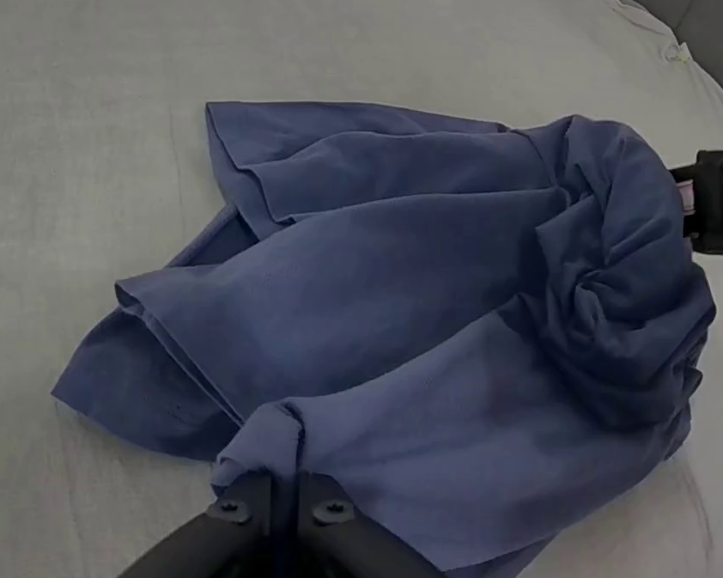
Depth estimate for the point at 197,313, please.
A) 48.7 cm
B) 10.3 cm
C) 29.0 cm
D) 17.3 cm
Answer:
D
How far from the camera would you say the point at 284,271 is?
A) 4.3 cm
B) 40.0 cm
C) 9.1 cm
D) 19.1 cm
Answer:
D
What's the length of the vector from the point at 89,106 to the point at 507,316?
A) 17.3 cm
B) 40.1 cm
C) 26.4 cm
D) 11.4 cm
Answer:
C
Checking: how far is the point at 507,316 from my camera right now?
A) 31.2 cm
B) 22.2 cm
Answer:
B
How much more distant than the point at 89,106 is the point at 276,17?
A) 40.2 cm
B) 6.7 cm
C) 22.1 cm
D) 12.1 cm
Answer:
D
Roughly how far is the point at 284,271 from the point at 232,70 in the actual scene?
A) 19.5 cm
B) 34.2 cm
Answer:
A
